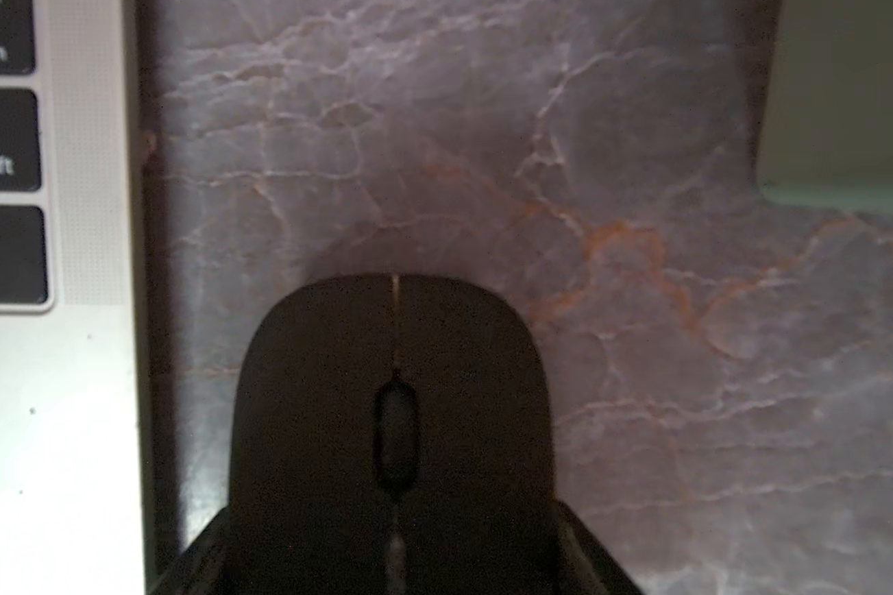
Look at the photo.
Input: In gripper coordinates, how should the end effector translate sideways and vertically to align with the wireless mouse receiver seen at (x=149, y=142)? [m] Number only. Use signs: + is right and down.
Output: [-0.047, -0.068]
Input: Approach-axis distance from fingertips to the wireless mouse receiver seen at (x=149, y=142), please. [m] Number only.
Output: 0.027
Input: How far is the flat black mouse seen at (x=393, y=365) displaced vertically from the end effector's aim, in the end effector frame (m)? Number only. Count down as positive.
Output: -0.040
